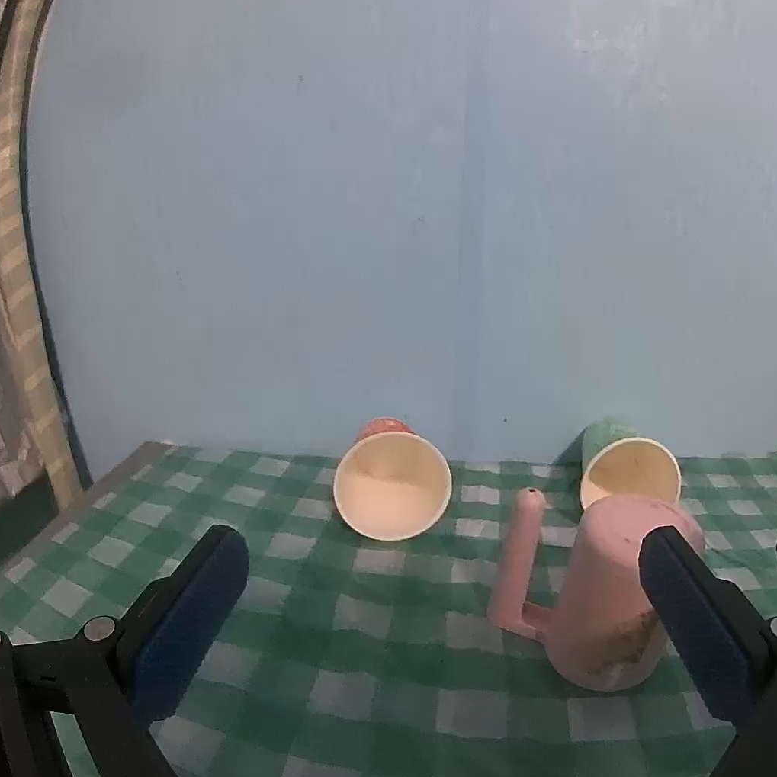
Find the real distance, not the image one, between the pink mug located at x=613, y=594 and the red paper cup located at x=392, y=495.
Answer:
22.0cm
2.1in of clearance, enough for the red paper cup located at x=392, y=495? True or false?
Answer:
False
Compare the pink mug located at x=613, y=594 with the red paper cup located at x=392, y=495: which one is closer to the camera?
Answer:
The pink mug
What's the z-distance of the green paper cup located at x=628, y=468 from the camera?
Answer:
39.3cm
